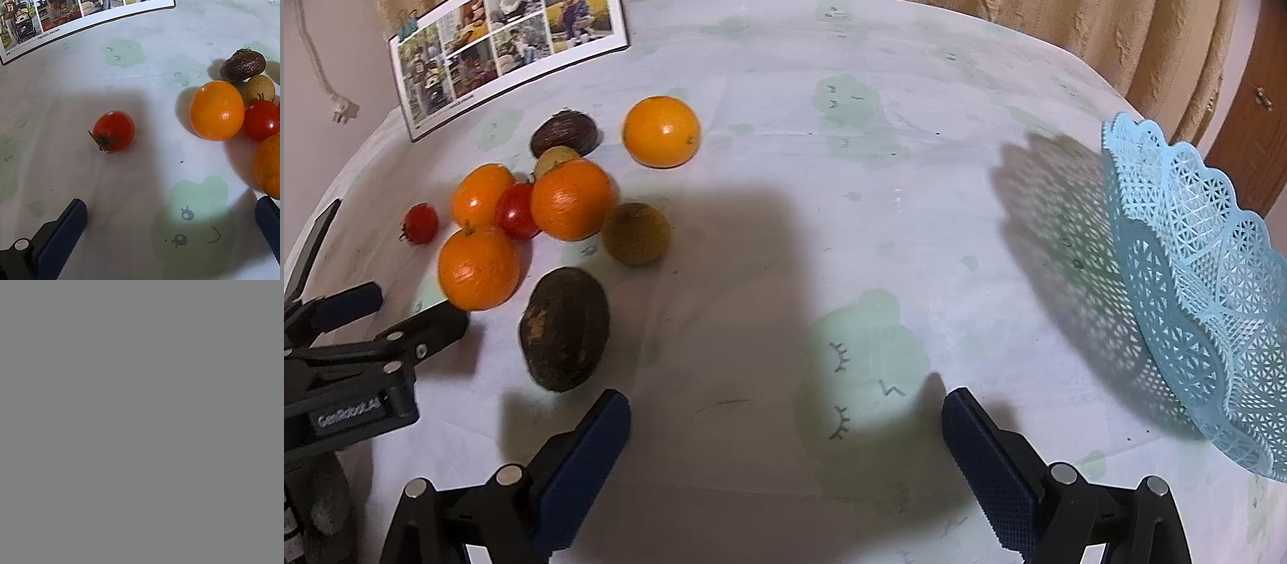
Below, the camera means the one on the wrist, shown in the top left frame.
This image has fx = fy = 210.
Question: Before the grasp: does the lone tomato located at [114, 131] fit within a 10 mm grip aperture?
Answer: Nope.

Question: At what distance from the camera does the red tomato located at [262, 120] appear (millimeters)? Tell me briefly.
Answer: Roughly 124 mm from the viewpoint.

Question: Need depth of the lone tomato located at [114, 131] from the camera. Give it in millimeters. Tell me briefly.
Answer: Approximately 122 mm.

